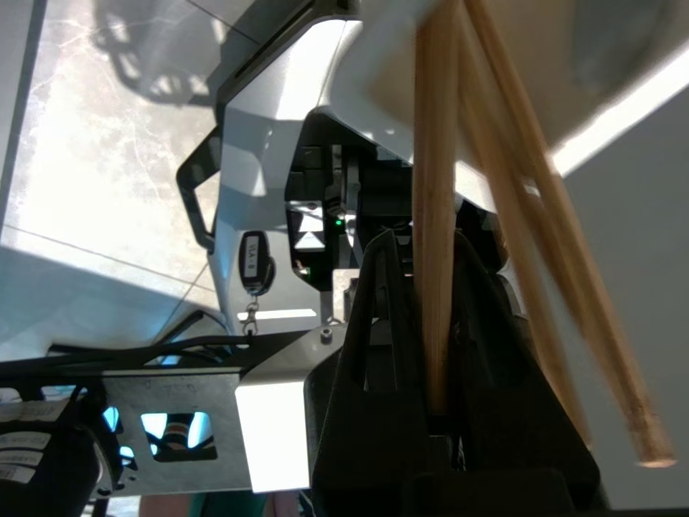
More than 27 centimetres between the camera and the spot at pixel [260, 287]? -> yes
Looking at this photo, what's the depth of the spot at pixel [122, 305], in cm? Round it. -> ~111 centimetres
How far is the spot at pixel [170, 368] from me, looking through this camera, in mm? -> ~362 millimetres
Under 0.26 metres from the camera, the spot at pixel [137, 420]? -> no
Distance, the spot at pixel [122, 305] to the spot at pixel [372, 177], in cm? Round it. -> ~77 centimetres
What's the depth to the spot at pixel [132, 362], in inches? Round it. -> ~15 inches
